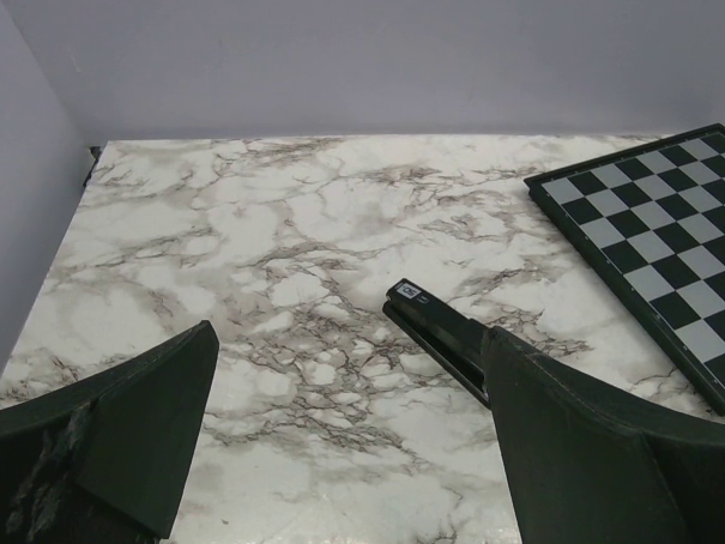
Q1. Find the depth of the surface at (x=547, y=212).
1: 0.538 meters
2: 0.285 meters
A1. 1

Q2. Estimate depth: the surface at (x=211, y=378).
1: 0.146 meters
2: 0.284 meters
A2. 1

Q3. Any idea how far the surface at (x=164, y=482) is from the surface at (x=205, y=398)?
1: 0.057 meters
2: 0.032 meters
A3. 2

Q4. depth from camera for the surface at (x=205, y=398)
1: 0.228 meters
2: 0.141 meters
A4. 2

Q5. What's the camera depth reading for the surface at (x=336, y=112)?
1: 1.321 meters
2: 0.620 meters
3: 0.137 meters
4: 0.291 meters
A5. 2

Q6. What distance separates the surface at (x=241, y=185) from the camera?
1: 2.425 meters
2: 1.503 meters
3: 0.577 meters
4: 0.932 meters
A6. 3

